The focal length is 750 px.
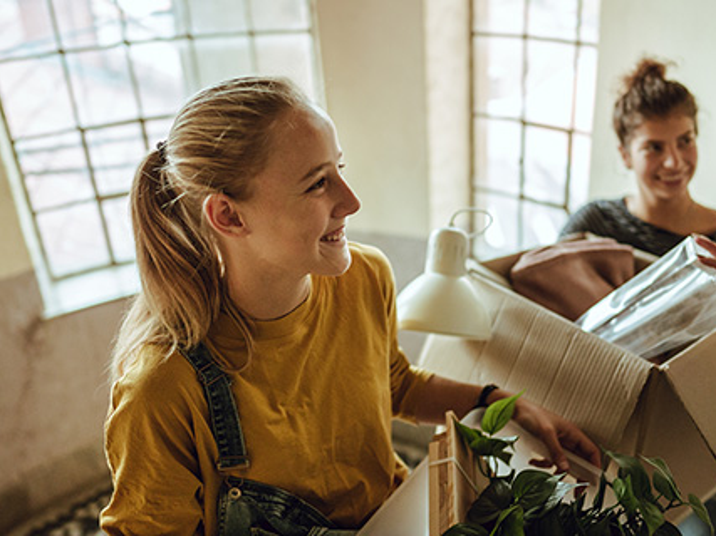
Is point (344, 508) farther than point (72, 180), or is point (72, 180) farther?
point (72, 180)

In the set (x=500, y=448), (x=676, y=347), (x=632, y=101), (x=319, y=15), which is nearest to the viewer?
(x=500, y=448)

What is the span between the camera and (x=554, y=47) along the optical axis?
2974mm

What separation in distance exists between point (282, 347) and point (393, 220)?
205cm

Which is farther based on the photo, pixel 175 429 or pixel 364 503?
pixel 364 503

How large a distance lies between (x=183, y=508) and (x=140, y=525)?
0.25 ft

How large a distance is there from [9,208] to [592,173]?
2215 millimetres

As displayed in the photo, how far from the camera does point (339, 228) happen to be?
1.40 m

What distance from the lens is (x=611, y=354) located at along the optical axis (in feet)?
4.61

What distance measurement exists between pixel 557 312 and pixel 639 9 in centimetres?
130

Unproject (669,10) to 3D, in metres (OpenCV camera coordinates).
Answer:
(0.98, -0.81, 2.33)

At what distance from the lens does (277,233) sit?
1.35 metres

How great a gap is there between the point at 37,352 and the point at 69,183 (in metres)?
0.71

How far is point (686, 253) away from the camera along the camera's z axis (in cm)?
145

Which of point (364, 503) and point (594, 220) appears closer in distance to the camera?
point (364, 503)

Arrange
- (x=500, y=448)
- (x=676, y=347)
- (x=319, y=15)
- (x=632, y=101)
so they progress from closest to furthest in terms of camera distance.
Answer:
1. (x=500, y=448)
2. (x=676, y=347)
3. (x=632, y=101)
4. (x=319, y=15)

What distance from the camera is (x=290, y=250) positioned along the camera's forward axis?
1.37 meters

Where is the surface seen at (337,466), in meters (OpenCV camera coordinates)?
(-0.04, 0.40, 1.51)

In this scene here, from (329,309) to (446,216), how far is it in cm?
200

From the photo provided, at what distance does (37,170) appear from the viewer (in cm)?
309

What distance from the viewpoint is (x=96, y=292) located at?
10.6 feet

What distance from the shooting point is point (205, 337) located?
139 centimetres

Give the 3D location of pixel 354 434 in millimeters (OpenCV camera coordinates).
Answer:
(-6, 340, 1536)
